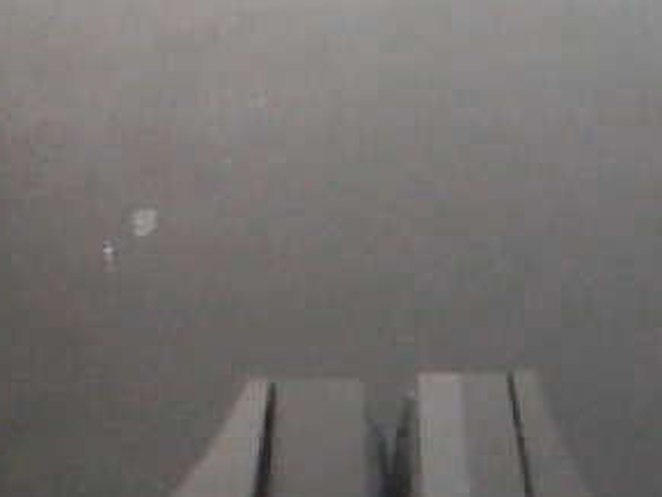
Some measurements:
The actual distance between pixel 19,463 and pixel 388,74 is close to 207 millimetres.
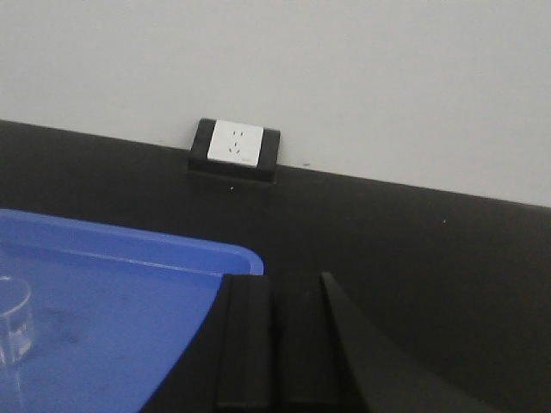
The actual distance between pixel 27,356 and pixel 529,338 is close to 514 millimetres.
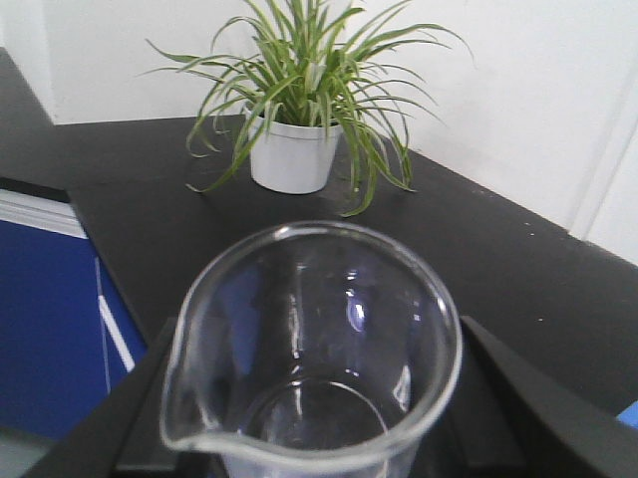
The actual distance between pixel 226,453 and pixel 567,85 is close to 963 millimetres.
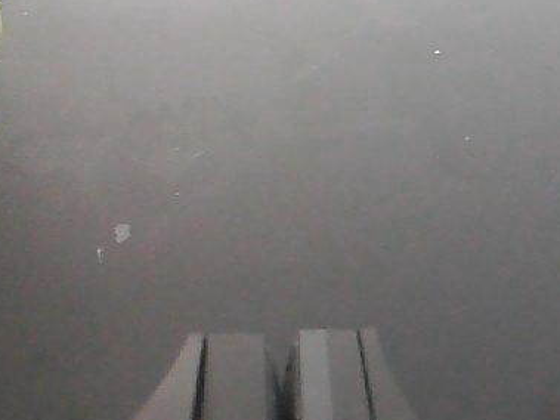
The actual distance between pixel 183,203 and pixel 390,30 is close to 257 millimetres.
